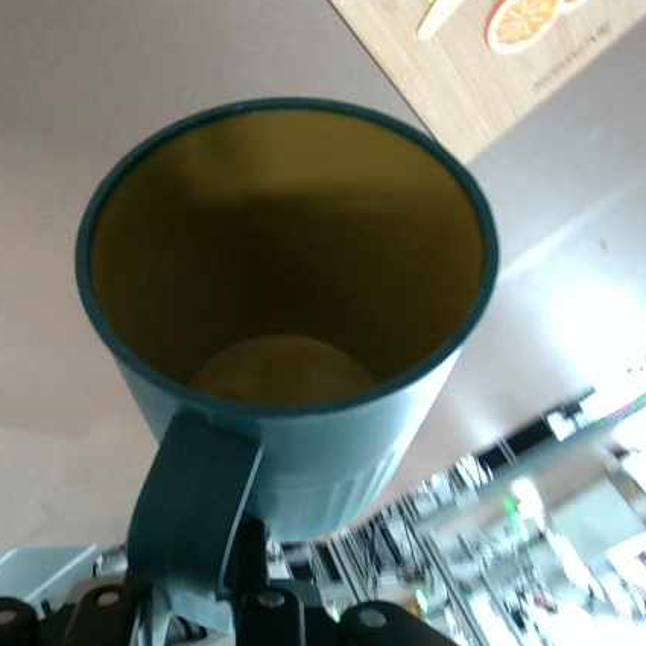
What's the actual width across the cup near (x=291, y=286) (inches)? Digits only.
2.8
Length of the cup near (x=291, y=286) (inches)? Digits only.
4.3
